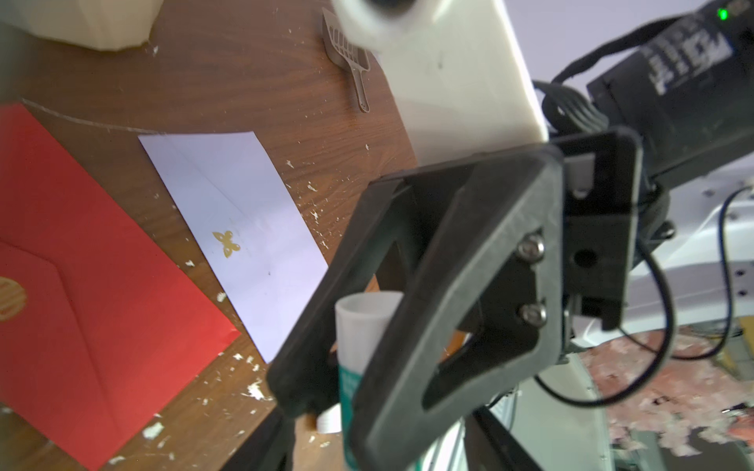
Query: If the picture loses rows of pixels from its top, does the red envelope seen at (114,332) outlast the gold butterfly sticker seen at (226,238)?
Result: yes
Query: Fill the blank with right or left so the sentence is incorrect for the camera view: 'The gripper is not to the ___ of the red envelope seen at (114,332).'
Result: right
